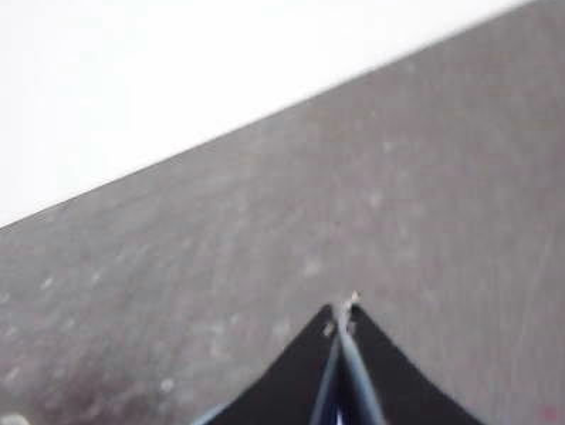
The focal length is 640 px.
true distance the spot at pixel [141, 411] to the spot at pixel [486, 367] (cm):
27.1
true distance the spot at pixel [24, 201] to the spot at pixel [47, 273] (cm):
21.5
true distance the spot at pixel [198, 228] to the spot at pixel [102, 93] (cm):
26.8
depth reading for the spot at pixel [266, 313] (cm):
52.5
viewer distance to the spot at pixel [486, 367] (cm):
38.0
estimated depth of the spot at pixel [141, 411] (cm):
50.9
far object the spot at pixel [24, 201] vs the spot at pixel [47, 273]:
spot at pixel [24, 201]
